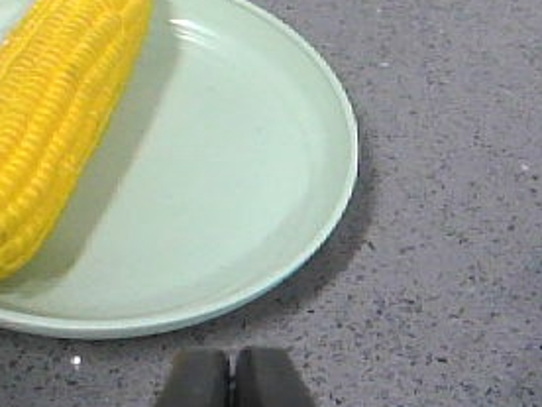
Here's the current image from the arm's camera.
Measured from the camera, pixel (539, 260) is 0.37 metres away.
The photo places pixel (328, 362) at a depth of 0.33 metres.
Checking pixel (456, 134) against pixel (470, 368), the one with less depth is pixel (470, 368).
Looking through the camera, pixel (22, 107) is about 0.32 metres away.
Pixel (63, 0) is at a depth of 0.36 metres.
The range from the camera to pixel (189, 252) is 0.34 metres.
